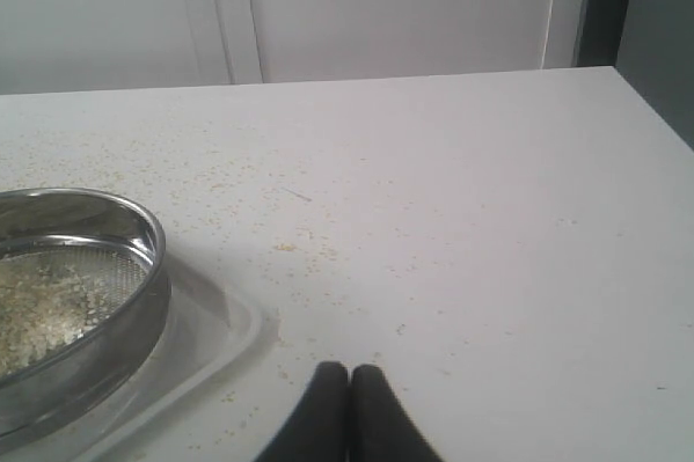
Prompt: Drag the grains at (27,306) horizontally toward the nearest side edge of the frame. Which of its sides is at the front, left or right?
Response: Left.

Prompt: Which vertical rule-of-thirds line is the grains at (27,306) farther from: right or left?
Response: Right.

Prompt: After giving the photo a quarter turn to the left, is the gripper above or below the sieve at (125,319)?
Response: Above.

